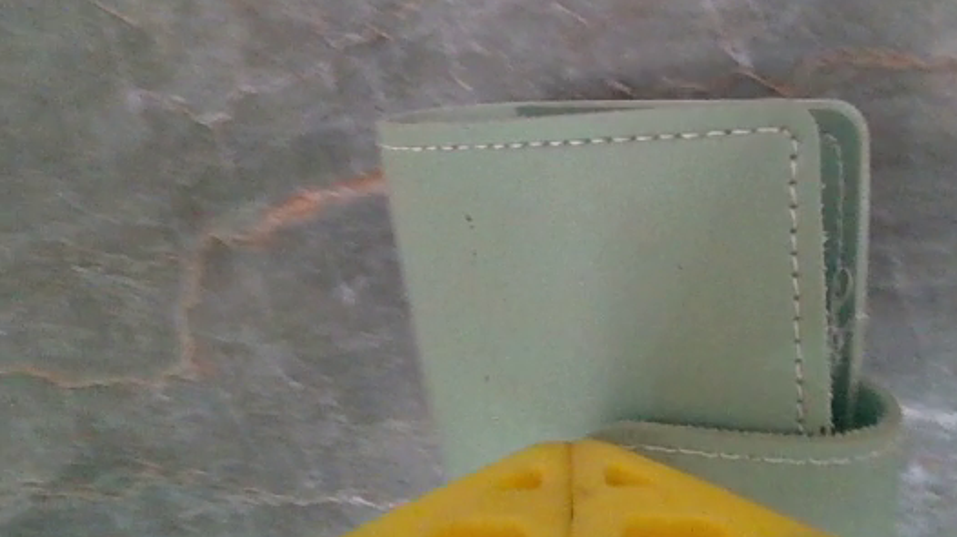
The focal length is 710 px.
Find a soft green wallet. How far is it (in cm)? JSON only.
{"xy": [634, 273], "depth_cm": 9.6}
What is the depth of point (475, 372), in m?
0.116
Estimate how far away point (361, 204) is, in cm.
17.3
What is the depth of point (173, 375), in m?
0.210
